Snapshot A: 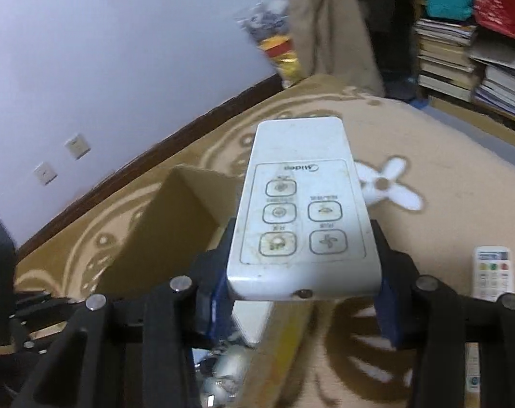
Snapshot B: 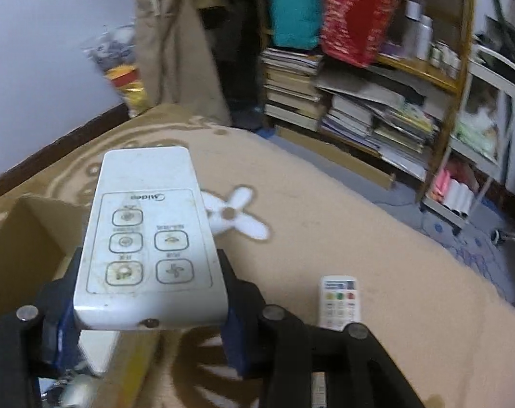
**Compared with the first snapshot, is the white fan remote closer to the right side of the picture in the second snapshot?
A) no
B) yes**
A) no

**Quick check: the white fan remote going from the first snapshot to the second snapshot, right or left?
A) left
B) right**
A) left

